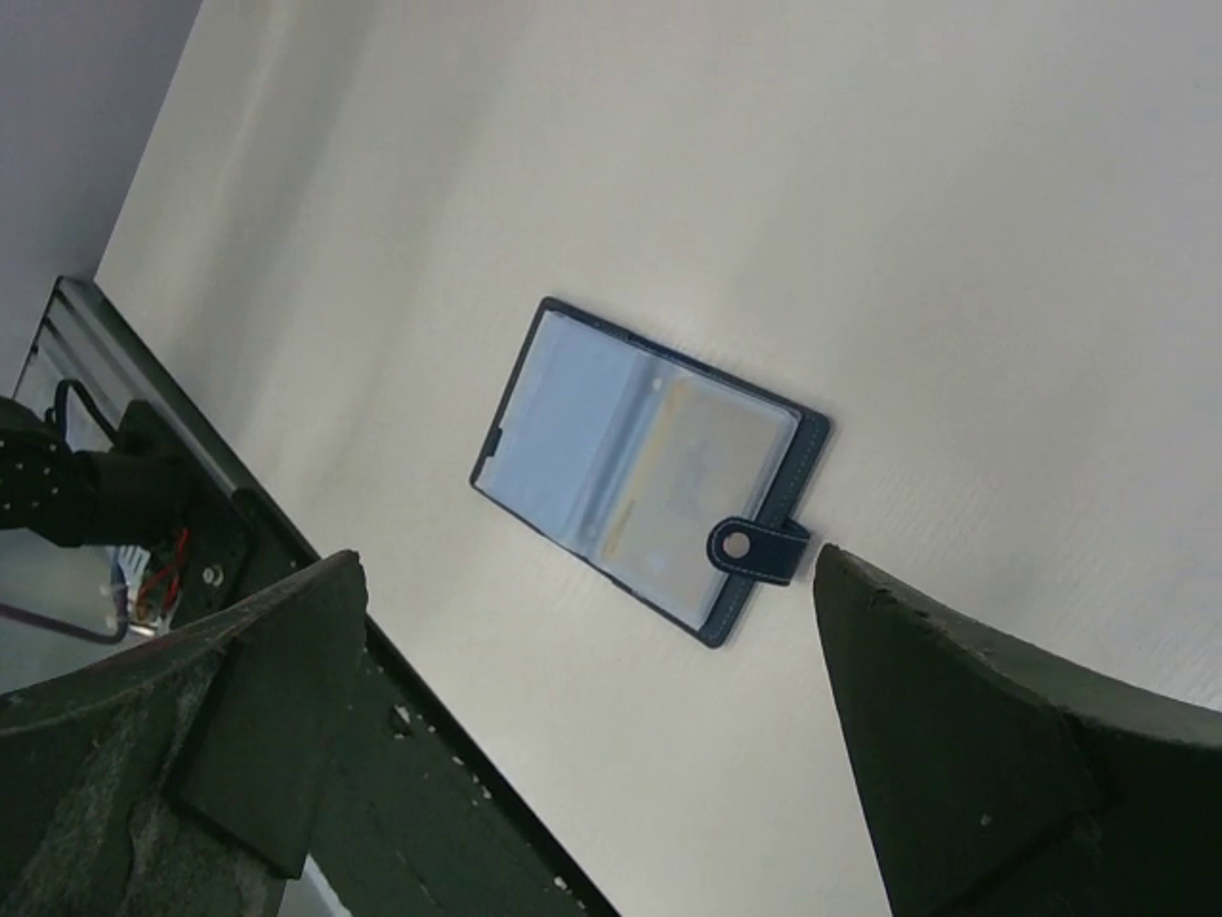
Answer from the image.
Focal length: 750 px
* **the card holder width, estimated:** 10.1 centimetres
